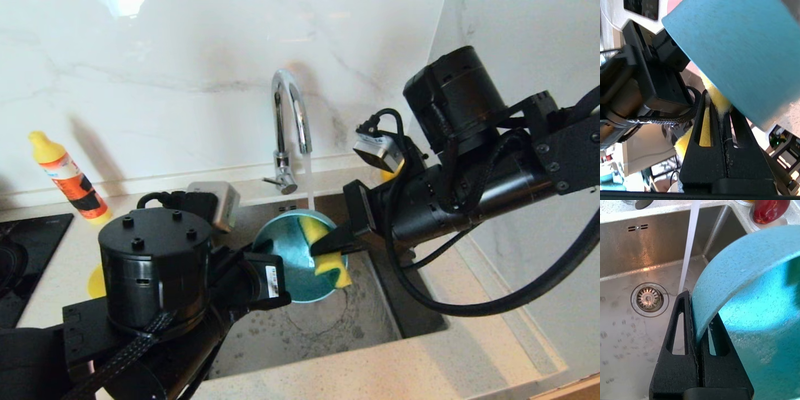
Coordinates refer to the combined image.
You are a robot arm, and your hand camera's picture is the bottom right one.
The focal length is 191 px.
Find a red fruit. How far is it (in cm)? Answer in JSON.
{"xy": [769, 209], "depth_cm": 41.7}
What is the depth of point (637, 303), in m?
0.60
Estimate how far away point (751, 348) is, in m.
0.17
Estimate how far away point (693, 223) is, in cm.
29.3
